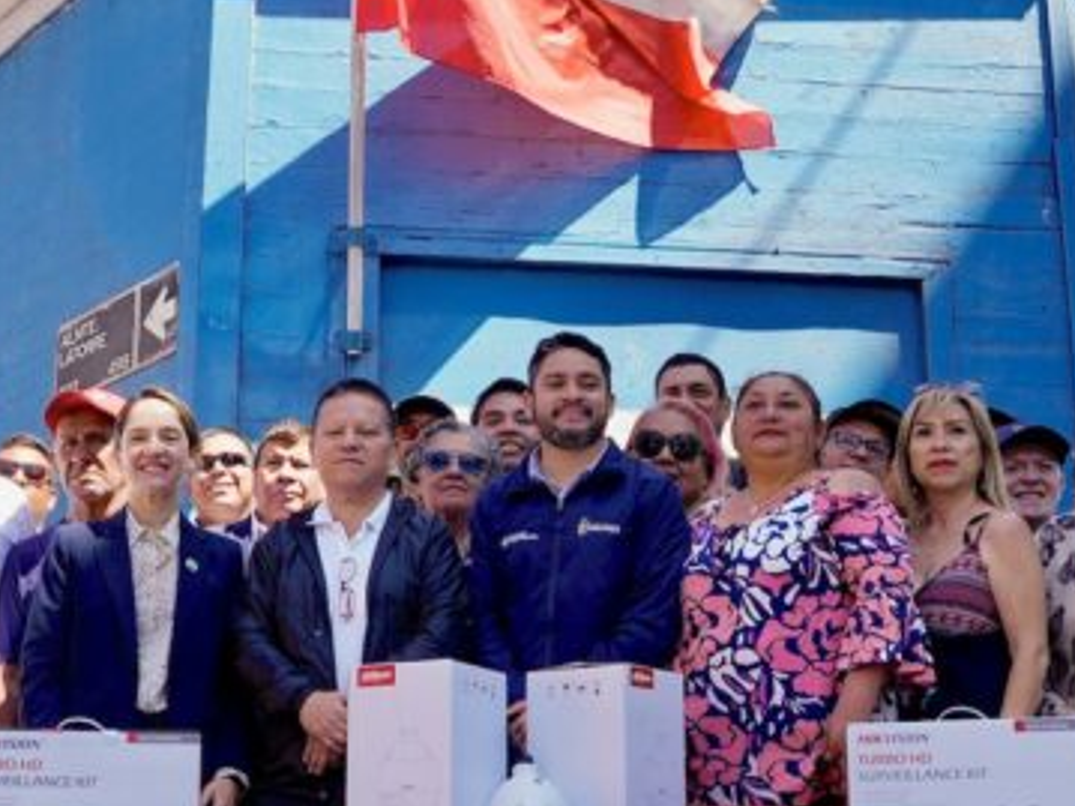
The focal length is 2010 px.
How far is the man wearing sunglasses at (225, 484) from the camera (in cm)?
586.3
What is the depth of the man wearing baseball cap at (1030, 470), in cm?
602.0
